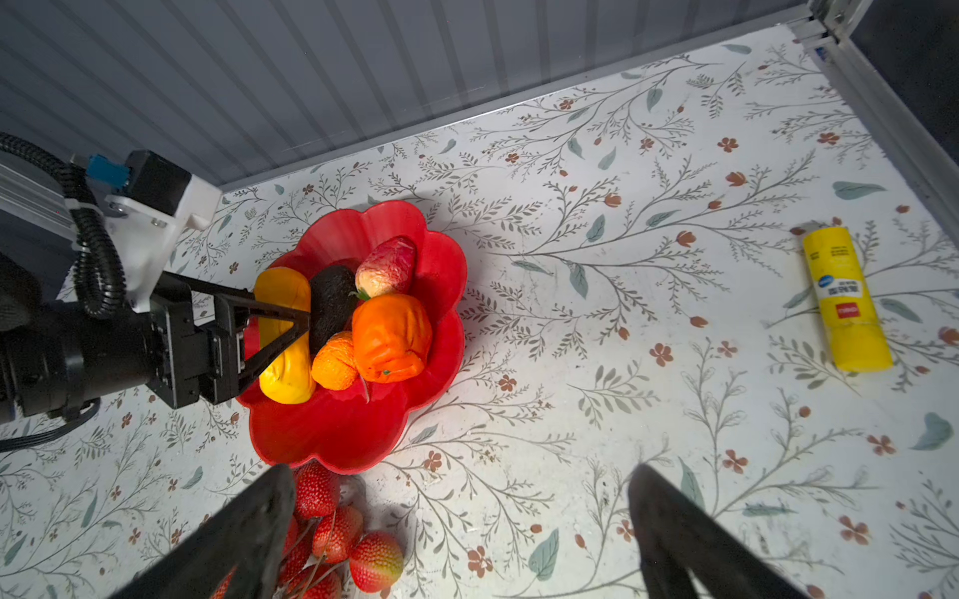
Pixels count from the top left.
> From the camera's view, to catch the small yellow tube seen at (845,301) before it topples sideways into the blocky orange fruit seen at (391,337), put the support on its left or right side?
left
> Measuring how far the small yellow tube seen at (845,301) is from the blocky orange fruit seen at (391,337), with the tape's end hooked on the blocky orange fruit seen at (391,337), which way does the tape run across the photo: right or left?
right
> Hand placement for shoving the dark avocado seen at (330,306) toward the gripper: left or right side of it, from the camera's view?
left
